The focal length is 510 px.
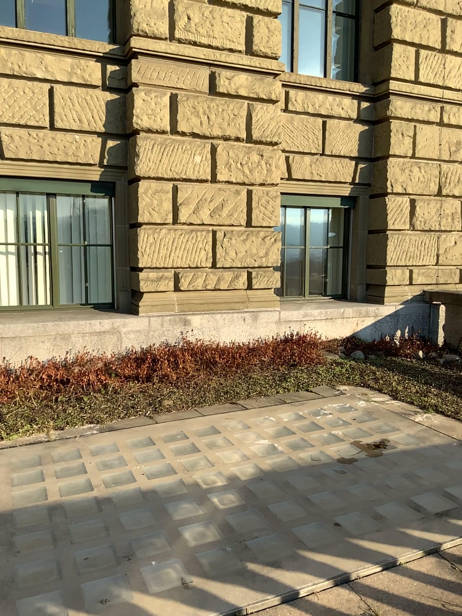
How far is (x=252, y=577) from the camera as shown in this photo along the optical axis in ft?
6.93

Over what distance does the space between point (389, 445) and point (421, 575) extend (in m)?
1.36

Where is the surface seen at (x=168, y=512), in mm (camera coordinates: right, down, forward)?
(-317, 1088, 2627)

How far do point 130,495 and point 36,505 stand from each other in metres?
0.50

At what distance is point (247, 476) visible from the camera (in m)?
3.01

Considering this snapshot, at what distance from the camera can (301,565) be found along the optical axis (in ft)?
7.17

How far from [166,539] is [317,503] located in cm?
82

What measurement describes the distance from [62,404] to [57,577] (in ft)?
7.71

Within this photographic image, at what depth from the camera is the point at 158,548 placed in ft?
7.59

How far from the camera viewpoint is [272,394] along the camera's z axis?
15.5 ft

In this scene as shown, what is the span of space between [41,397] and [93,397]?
446mm

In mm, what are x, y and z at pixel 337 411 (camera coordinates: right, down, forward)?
(875, 903, 4180)

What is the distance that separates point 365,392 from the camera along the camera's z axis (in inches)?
187

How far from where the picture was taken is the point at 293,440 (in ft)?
11.6

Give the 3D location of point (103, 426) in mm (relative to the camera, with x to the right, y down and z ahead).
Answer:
(-983, 969, 3965)

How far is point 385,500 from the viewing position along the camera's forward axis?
273 cm

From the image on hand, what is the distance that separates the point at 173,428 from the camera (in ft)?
12.7
